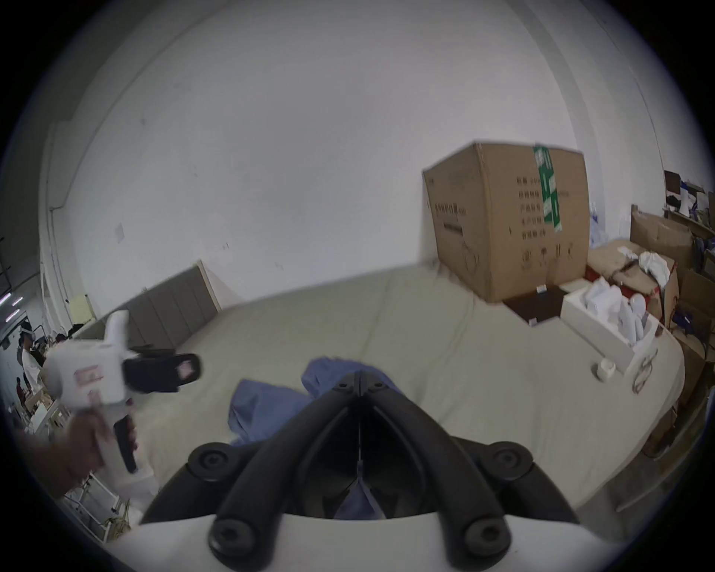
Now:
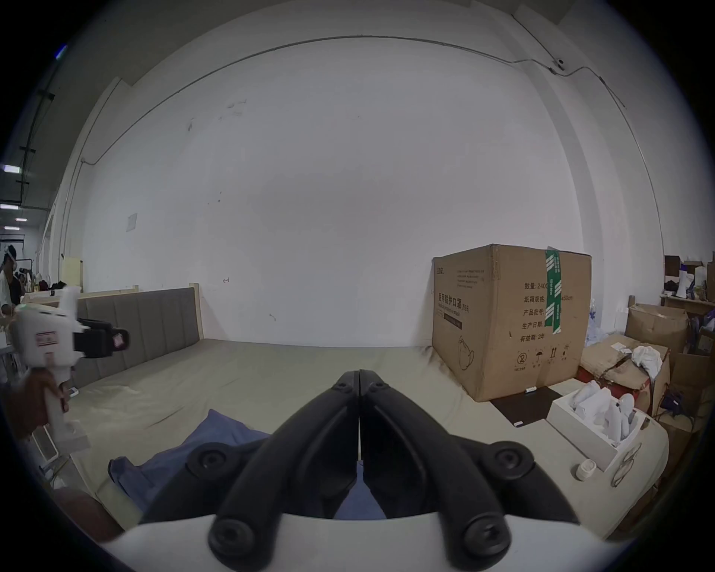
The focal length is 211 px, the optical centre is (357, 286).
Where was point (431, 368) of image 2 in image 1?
[441, 280]
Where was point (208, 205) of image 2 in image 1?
[186, 184]
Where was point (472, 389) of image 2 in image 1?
[482, 292]
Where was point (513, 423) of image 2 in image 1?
[527, 322]
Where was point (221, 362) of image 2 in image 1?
[242, 322]
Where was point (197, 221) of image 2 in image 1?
[181, 203]
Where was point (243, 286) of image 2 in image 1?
[243, 246]
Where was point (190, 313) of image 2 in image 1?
[202, 290]
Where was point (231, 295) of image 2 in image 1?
[234, 259]
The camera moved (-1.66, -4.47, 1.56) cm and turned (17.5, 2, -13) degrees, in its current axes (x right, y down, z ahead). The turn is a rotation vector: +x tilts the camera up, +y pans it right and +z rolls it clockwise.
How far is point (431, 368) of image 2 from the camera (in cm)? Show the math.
In image 1: (441, 280)
Lens distortion: too large to triangulate
Estimated depth ≈ 83.9 cm
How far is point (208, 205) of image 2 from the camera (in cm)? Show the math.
In image 1: (186, 184)
Lens distortion: too large to triangulate
Estimated depth ≈ 117.3 cm
